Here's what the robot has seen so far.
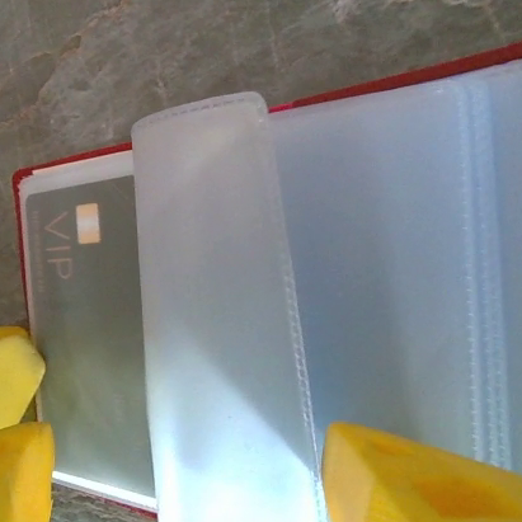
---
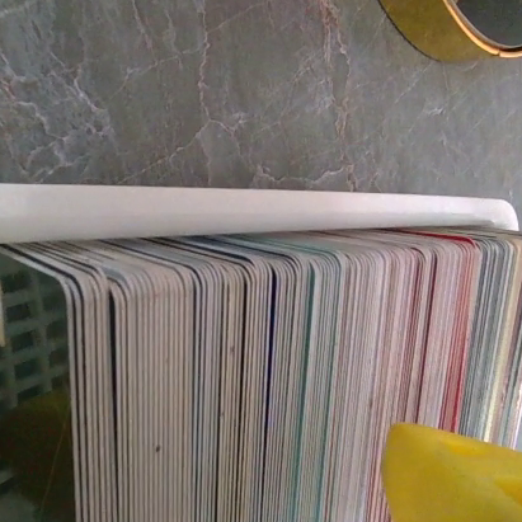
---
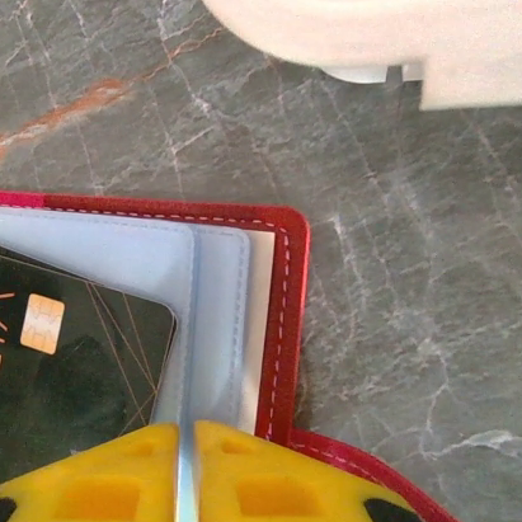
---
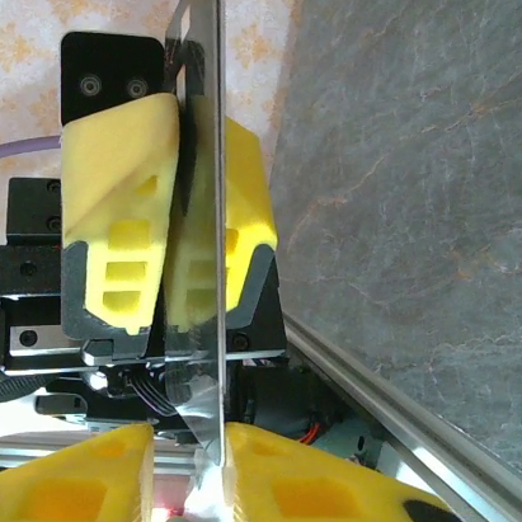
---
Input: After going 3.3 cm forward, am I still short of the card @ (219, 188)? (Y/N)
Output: N
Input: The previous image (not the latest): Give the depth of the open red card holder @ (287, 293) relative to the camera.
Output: Maybe 9.2 cm.
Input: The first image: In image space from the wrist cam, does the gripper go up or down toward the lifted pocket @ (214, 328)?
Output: Up, as the camera sees it.
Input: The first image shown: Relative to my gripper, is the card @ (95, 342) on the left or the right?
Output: That's left.
